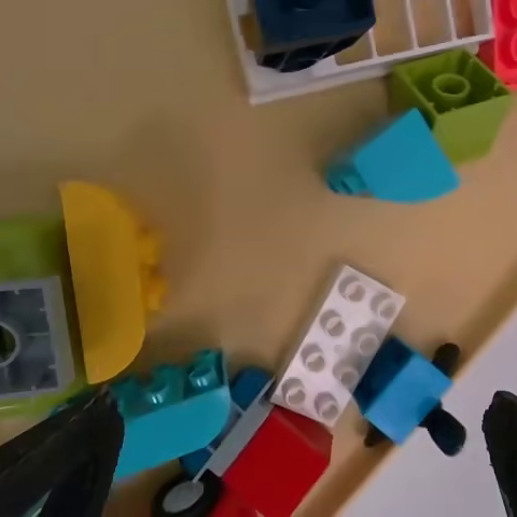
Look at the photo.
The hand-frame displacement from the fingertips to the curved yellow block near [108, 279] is 0.059 m left, 0.011 m up and 0.044 m forward.
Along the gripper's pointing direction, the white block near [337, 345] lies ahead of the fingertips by 0.071 m.
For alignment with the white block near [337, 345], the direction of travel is right.
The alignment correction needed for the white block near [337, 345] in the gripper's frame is 0.015 m right and 0.034 m down.
